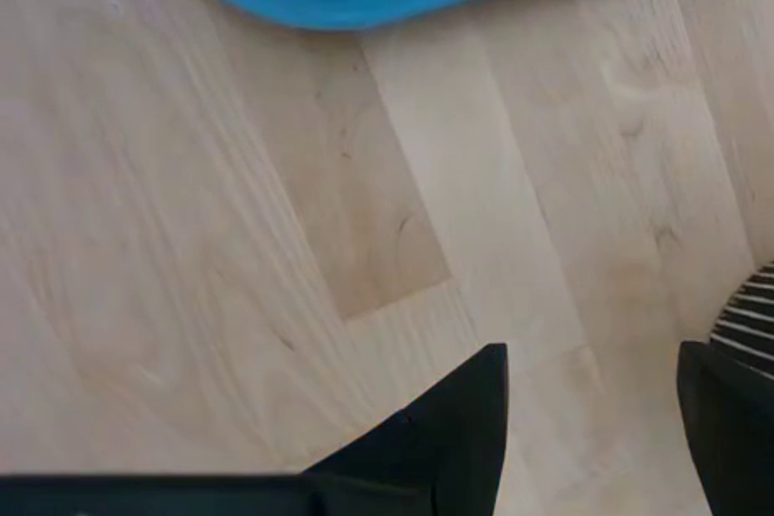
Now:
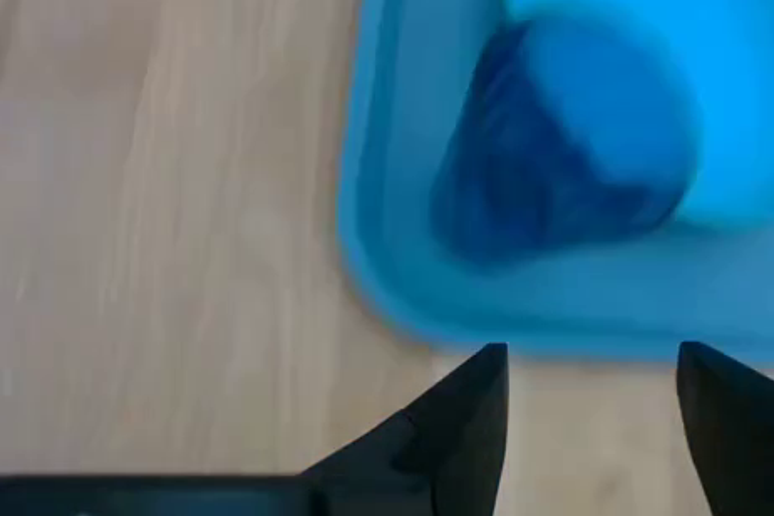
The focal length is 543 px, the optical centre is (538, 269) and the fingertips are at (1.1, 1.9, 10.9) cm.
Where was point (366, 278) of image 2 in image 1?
out of view
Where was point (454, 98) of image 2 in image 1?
out of view
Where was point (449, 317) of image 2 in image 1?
out of view
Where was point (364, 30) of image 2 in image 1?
out of view
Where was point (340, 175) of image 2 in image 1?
out of view
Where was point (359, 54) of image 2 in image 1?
out of view
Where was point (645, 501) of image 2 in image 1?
[684, 133]
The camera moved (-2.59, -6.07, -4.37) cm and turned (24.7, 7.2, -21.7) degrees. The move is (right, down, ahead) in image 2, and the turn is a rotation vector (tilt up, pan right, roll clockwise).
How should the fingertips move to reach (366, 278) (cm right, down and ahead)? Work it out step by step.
Same point in image 1: out of view, so can't triangulate
Depth ≈ 25.2 cm
Right of the camera = (x - centre x) · depth / focal length = (366 - 538) · 25.2 / 543 = -8.0 cm
Down from the camera = (y - centre y) · depth / focal length = (278 - 269) · 25.2 / 543 = 0.4 cm
From the fingertips = (right, down, depth) - fingertips = (-8.0, 0.4, 25.2) - (1.1, 1.9, 10.9) = (-9.1, -1.5, 14.3) cm
Is that point where the fingertips would close? no
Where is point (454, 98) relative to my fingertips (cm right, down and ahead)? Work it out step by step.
Same point in image 1: out of view, so can't triangulate
Depth ≈ 29.8 cm
Right of the camera = (x - centre x) · depth / focal length = (454 - 538) · 29.8 / 543 = -4.6 cm
Down from the camera = (y - centre y) · depth / focal length = (98 - 269) · 29.8 / 543 = -9.4 cm
From the fingertips = (right, down, depth) - fingertips = (-4.6, -9.4, 29.8) - (1.1, 1.9, 10.9) = (-5.7, -11.3, 18.9) cm
Is that point where the fingertips would close? no
